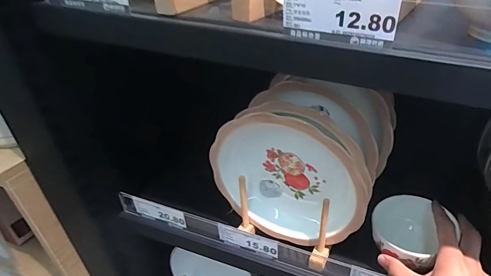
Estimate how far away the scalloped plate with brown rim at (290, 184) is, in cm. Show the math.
Opposite edges: (213, 178), (371, 178)
Actual size ≈ 20.3 cm
Apparent size = 371 - 213 = 158 px
Focal length ≈ 350 px
Distance = focal length · actual size / apparent size = 350 · 20.3 / 158 = 45.0 cm
